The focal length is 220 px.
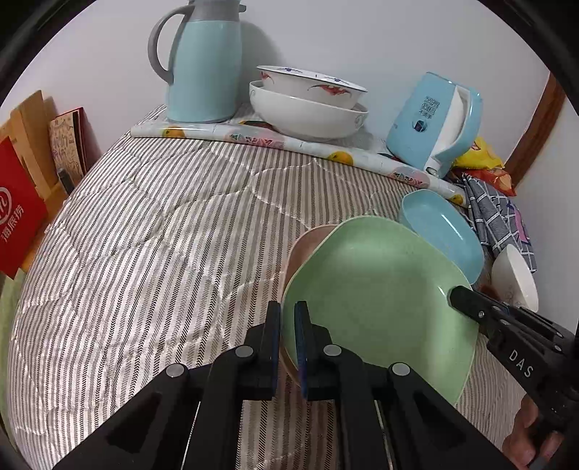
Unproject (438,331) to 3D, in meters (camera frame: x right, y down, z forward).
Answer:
(0.122, 0.064, 0.138)

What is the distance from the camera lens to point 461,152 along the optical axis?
0.242 m

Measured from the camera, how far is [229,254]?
0.187m

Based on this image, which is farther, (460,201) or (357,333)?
(460,201)

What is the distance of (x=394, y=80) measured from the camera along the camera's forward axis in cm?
32.0

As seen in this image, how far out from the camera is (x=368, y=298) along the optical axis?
0.511 ft

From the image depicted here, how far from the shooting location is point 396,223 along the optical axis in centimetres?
16.1

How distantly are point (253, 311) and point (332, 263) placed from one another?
0.069 meters

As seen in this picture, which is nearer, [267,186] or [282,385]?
[282,385]

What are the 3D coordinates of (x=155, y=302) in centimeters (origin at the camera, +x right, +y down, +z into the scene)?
(-10.3, 4.0, 15.0)

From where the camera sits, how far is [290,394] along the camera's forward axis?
0.433ft

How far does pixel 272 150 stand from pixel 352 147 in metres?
0.130

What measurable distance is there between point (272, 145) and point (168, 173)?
142mm

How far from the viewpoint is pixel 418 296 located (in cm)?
15.7

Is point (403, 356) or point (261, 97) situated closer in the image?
point (403, 356)

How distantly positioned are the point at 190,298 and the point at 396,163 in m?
0.330

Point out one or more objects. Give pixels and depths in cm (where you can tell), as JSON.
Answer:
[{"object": "blue kettle", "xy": [434, 123], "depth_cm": 26.8}, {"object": "green square plate", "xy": [376, 300], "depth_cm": 15.6}, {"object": "pinkish plate", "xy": [304, 246], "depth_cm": 16.9}, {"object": "blue square plate", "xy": [442, 231], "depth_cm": 26.2}, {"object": "white bowl", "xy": [514, 278]}, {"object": "pale blue jug", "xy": [203, 72], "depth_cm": 23.1}]

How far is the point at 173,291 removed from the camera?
158 millimetres
